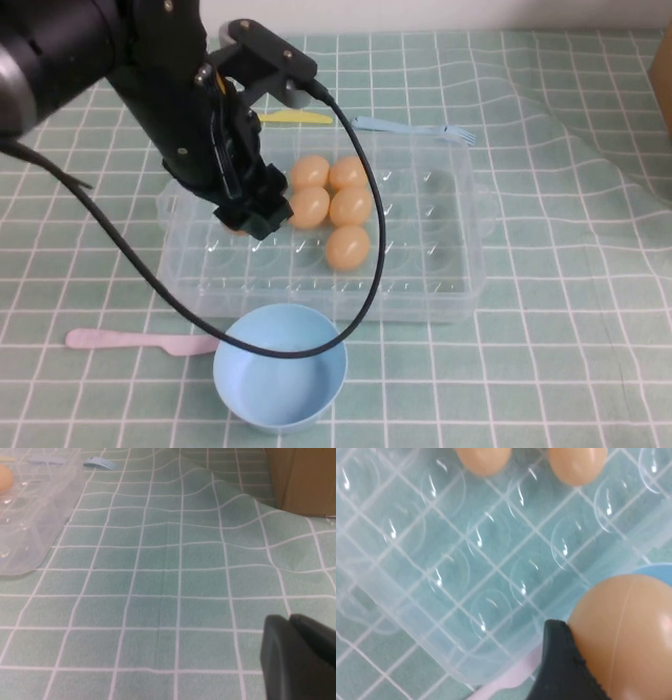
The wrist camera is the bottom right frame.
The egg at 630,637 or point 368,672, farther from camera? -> point 368,672
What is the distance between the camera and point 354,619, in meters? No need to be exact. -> ~0.29m
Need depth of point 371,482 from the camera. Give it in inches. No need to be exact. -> ~11in
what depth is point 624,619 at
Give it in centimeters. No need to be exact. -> ~11cm
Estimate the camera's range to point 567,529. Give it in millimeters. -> ~274mm
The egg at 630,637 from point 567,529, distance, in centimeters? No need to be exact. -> ~18cm
